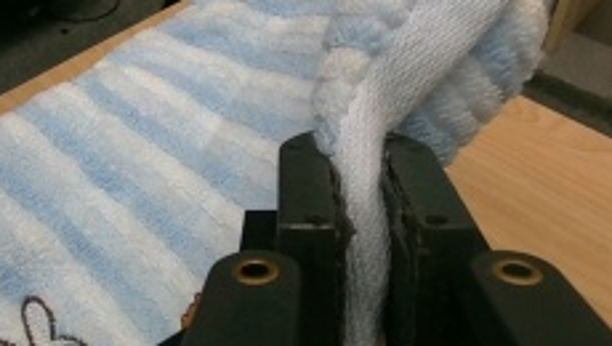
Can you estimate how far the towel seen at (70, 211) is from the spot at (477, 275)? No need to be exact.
Somewhere around 4 in.
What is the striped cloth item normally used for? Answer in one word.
Drying
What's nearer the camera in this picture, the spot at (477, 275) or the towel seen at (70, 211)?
The spot at (477, 275) is closer to the camera.
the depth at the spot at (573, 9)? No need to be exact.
Somewhere near 53 in.
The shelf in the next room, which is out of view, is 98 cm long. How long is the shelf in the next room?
98 cm
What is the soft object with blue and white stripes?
It is a fluffy striped towel.
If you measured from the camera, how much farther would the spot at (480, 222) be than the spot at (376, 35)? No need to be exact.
9 in behind.
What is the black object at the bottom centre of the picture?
a robot gripper
